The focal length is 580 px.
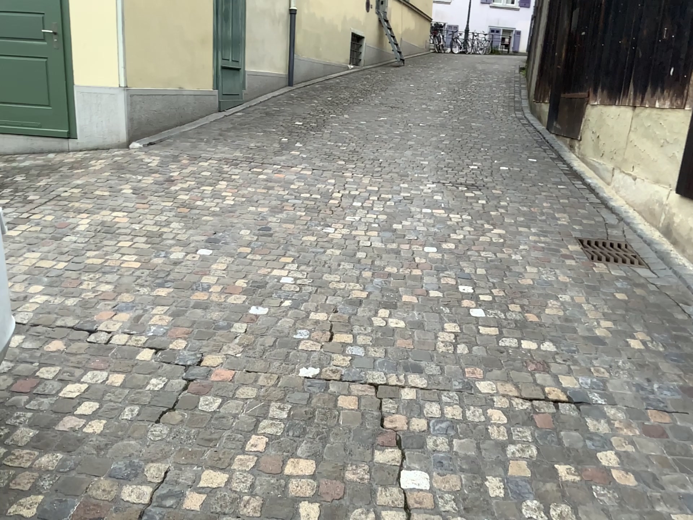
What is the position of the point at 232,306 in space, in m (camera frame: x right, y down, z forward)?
(-0.59, 0.25, 3.13)

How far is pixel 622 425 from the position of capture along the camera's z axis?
2.34 metres

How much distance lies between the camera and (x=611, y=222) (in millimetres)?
4914

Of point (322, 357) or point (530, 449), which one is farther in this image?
point (322, 357)

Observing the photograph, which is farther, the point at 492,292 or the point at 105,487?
the point at 492,292

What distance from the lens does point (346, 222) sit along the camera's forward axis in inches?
176

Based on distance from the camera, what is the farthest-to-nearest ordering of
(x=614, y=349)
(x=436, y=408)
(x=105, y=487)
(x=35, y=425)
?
(x=614, y=349)
(x=436, y=408)
(x=35, y=425)
(x=105, y=487)

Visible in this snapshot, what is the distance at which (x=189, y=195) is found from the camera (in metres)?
4.88

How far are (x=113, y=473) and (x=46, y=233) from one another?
250cm

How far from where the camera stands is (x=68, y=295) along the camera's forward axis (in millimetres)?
3117

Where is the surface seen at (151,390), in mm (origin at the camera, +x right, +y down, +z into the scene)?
(-786, 538, 2389)

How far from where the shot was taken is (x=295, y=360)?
267 centimetres

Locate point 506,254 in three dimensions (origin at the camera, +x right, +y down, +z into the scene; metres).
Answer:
(1.16, -0.04, 4.04)

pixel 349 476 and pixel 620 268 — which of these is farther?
pixel 620 268

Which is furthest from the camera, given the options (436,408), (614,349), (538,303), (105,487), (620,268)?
(620,268)

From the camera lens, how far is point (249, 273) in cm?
354

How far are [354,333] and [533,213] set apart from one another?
104 inches

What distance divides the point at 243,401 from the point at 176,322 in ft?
2.49

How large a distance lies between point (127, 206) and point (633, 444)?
12.5 ft

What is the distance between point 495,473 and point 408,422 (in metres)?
0.39

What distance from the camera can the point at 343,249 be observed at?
3.98m

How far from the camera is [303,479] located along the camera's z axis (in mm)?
1977

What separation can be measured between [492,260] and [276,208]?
70.2 inches
